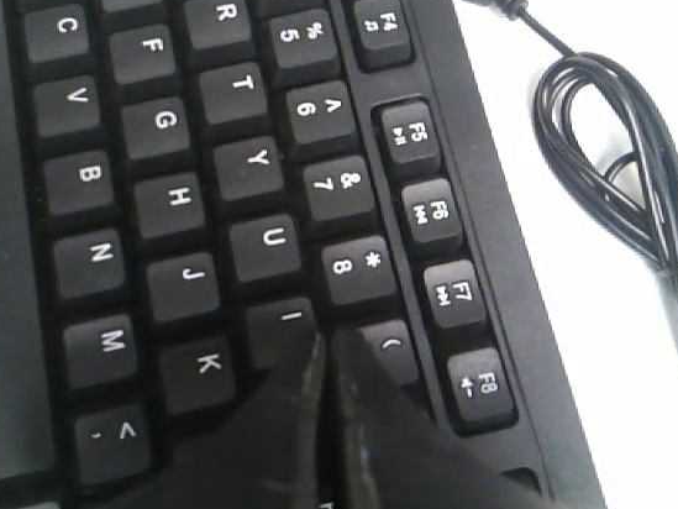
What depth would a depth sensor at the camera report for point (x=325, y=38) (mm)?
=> Close to 141 millimetres.
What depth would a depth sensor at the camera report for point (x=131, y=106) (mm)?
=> Close to 137 millimetres.
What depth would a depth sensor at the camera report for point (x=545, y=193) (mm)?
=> Close to 162 millimetres.
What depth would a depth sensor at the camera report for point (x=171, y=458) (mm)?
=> Close to 125 millimetres.
